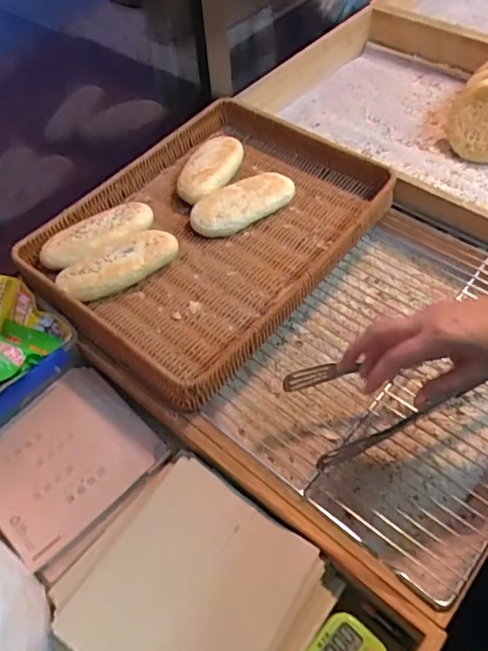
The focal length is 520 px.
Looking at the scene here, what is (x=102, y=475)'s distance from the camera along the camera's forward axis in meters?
0.535

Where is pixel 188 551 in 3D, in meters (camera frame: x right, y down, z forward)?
(-0.051, 0.208, 0.482)

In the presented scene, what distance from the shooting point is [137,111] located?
803mm

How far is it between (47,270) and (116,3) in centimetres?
120.0

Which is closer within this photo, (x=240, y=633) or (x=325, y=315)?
(x=240, y=633)

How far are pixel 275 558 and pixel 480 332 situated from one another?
0.266m

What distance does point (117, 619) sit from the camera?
452 millimetres

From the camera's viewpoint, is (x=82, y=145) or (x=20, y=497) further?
(x=82, y=145)

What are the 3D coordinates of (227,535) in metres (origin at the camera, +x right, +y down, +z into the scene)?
(-0.016, 0.196, 0.488)

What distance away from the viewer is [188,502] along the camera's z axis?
1.653ft

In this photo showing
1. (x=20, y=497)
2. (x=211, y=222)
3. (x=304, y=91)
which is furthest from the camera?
(x=304, y=91)

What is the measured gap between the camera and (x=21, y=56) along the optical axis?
1.027 m

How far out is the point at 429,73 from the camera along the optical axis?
0.941 m

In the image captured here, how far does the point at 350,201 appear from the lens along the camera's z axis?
70.7 cm

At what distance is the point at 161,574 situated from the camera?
0.473 metres

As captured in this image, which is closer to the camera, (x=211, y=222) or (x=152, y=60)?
(x=211, y=222)

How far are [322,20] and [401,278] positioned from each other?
0.896m

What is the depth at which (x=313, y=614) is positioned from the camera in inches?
17.95

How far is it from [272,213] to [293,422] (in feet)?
0.906

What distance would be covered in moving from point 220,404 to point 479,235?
389 mm

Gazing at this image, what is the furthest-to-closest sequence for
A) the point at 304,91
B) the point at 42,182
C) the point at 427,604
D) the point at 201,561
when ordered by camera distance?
the point at 304,91 → the point at 42,182 → the point at 201,561 → the point at 427,604

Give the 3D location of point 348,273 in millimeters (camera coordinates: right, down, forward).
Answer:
(135, -67, 675)

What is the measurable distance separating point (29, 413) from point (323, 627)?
14.70 inches
